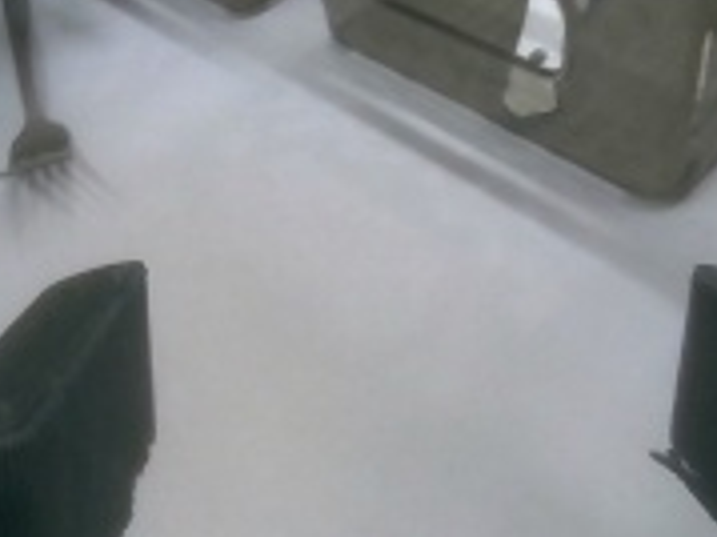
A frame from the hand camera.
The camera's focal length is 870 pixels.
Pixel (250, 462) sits 21.9 centimetres from the camera.
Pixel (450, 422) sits 21.7 centimetres from the camera.
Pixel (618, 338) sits 22.5 centimetres from the camera.
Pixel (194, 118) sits 31.4 centimetres from the camera.
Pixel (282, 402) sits 23.0 centimetres from the camera.
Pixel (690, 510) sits 19.3 centimetres from the camera.
